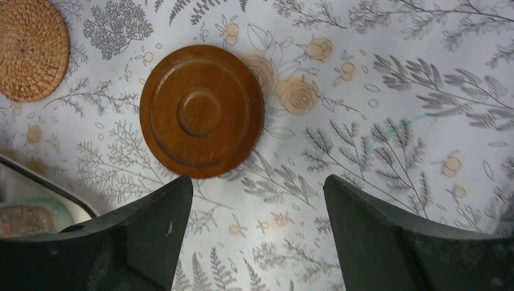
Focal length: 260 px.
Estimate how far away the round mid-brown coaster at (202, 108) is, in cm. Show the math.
Real span ≈ 10.7 cm
Edge pixels: (201, 45), (201, 177)
Apparent span = 177 - 45 = 132 px
Distance from the camera = focal length * real span / apparent span = 260 * 10.7 / 132 = 21.1 cm
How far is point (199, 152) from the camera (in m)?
0.218
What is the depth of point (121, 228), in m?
0.077
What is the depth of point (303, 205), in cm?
21.0
